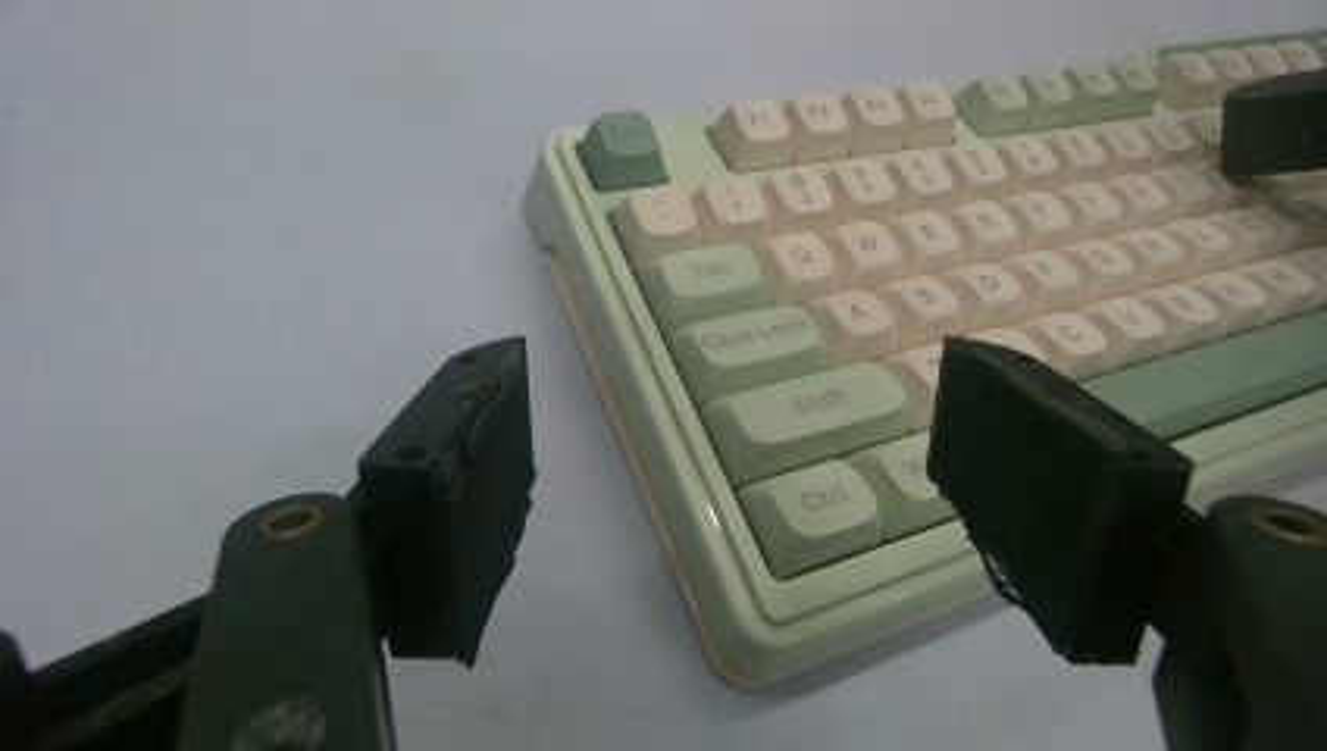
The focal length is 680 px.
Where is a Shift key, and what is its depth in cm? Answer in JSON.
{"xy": [780, 427], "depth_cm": 12.9}
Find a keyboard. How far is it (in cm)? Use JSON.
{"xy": [790, 236], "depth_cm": 16.1}
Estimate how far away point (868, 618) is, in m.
0.120
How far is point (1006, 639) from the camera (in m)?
0.138
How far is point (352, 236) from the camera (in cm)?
19.0
